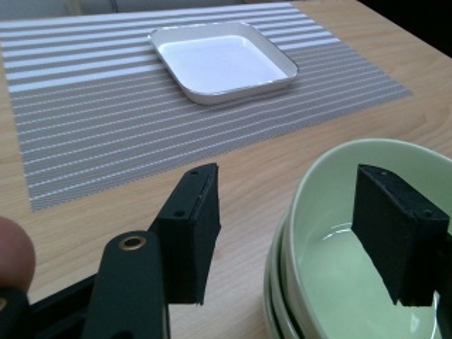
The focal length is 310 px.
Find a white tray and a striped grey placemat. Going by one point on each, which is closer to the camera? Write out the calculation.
White tray: at (226, 64), depth ≈ 38.8 cm
Striped grey placemat: at (111, 126), depth ≈ 28.7 cm
Compare the depths: 28.7 < 38.8
Answer: striped grey placemat
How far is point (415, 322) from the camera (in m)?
0.196
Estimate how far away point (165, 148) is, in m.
0.281
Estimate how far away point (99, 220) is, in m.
0.224
